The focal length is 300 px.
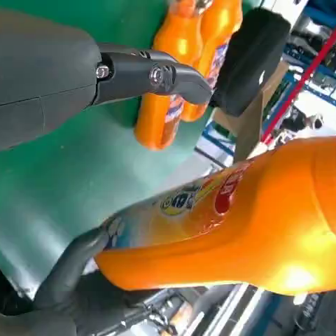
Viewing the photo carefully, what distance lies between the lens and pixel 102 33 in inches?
14.26

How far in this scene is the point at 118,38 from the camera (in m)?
0.395

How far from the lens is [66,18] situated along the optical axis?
30.1 centimetres

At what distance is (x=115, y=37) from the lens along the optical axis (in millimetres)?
387
